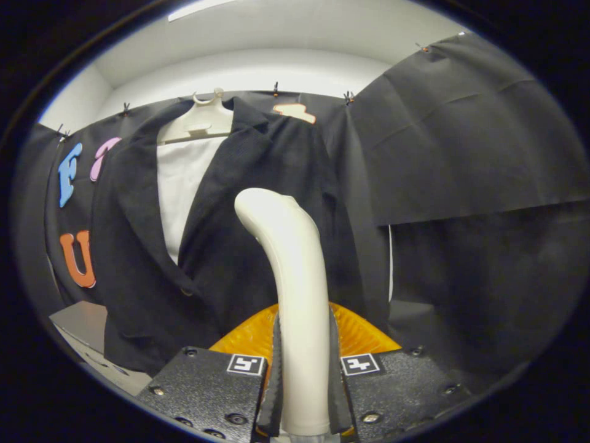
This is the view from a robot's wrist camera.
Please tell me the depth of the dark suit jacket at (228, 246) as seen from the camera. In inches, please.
9.1in.

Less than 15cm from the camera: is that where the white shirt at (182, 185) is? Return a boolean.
False

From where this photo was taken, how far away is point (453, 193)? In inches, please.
16.1in.

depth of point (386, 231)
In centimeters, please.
75.1cm.

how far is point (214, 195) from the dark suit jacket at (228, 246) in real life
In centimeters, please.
7.3cm.

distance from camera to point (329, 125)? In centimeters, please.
88.0cm.

